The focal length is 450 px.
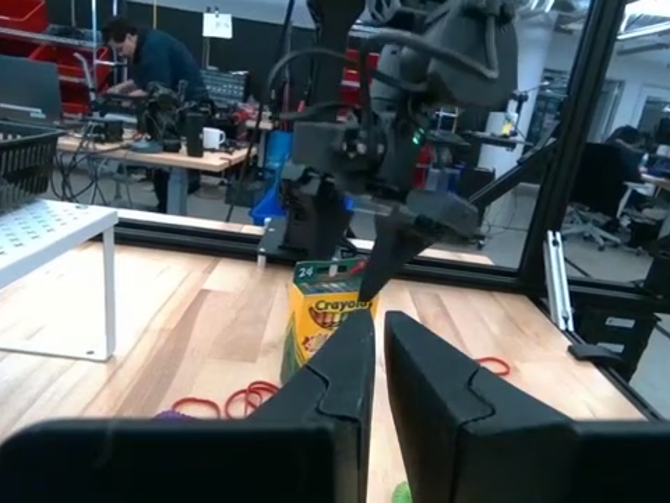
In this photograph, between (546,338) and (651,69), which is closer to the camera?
(546,338)

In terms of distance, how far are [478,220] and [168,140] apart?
1904 mm

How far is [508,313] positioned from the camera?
62.4 centimetres

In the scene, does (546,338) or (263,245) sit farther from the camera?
(263,245)

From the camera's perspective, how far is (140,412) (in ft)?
1.13

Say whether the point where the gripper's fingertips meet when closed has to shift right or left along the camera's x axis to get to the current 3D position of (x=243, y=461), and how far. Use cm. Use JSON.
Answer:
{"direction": "left", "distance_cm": 1.8}

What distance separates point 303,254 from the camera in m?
0.67

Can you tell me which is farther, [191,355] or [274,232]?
[274,232]

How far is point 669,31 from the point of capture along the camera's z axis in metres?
3.86

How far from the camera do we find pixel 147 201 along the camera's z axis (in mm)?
3083

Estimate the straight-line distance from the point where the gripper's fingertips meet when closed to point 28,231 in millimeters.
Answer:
285

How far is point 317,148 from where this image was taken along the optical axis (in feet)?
1.10

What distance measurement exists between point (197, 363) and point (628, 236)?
4170 mm

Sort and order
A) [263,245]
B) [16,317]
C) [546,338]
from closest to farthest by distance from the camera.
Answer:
[16,317] < [546,338] < [263,245]

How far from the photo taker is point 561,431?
0.117 feet

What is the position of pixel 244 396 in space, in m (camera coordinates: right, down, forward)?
(-0.075, 0.121, 0.378)

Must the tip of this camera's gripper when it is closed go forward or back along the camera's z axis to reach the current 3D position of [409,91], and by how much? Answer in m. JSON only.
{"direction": "forward", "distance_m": 0.212}

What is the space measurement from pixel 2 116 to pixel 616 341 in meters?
2.45

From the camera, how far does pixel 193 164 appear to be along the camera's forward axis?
1787mm

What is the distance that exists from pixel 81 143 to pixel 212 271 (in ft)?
5.17

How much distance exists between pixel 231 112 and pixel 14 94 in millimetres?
962

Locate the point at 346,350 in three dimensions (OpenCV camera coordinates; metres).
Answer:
(0.002, 0.018, 0.082)

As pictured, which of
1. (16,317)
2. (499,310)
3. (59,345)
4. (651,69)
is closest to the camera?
(59,345)

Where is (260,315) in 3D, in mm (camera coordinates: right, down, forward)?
(-86, 73, 522)

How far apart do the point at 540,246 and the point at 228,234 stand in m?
0.49

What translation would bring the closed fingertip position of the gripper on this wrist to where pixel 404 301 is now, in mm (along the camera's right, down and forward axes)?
(83, 47, 504)

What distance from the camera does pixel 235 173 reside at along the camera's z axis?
231.1 cm
